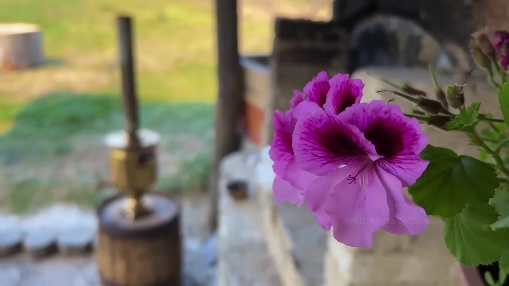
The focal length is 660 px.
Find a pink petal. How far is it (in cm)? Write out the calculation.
Pixel: (329, 144)
Opposite edges: (293, 140), (374, 150)
Apparent size = sqrt((374 - 293)**2 + (150 - 140)**2) = 82 px
Physical size ~ 3.3 cm
Depth = focal length * physical size / apparent size = 660 * 3.3 / 82 = 26.6 cm
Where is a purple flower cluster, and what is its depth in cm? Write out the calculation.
Pixel: (348, 160)
Opposite edges: (294, 91), (411, 233)
Apparent size = sqrt((411 - 294)**2 + (233 - 91)**2) = 184 px
Physical size ~ 7.5 cm
Depth = focal length * physical size / apparent size = 660 * 7.5 / 184 = 26.9 cm
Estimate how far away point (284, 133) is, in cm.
28.7
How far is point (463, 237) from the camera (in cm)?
28.0
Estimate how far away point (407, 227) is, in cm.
26.9
